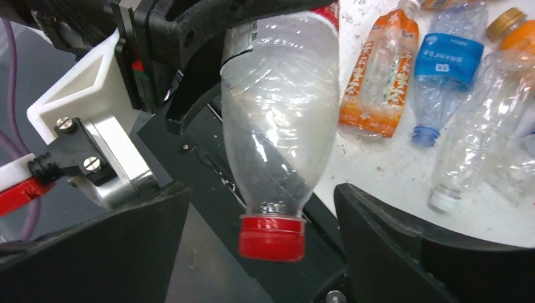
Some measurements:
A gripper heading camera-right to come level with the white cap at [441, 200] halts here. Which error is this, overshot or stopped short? stopped short
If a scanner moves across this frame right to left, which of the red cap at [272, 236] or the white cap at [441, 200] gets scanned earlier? the white cap
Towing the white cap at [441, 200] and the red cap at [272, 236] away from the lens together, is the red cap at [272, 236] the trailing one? yes
